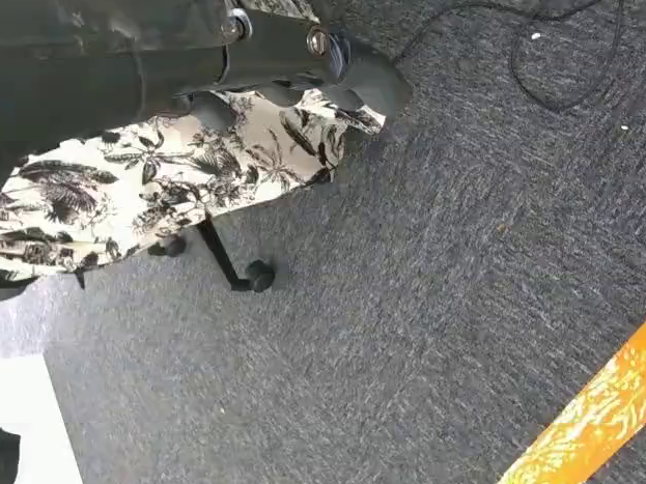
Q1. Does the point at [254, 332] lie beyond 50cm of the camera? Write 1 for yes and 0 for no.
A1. 1

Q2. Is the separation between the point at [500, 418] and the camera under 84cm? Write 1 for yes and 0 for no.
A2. 1

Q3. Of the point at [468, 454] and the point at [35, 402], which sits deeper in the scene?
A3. the point at [35, 402]

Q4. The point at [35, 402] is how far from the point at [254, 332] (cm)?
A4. about 162.2cm

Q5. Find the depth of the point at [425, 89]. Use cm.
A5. about 62.3cm

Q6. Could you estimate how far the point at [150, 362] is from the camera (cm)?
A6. about 119.3cm

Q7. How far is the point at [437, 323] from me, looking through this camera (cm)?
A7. about 60.8cm

